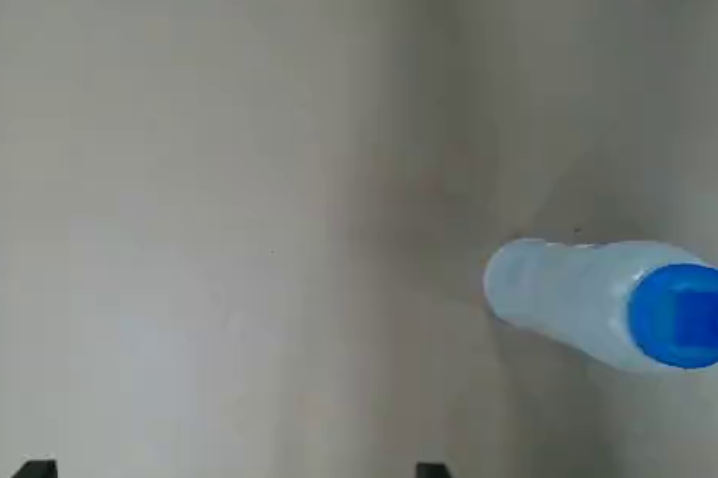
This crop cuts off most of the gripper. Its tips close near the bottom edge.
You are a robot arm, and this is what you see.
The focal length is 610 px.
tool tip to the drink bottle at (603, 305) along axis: 23.6 centimetres
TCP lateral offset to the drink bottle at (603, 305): right: 21.7 centimetres
